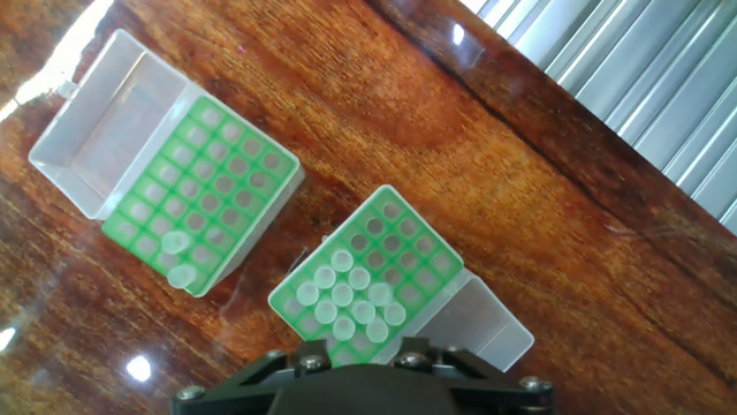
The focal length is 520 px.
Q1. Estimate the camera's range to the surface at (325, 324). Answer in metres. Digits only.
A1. 0.360

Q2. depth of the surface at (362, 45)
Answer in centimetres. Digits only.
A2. 50.4

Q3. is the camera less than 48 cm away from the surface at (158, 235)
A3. yes

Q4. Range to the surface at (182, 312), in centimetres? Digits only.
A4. 49.7

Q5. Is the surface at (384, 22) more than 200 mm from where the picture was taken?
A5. yes

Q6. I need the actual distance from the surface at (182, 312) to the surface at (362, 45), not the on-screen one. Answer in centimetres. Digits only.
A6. 30.8

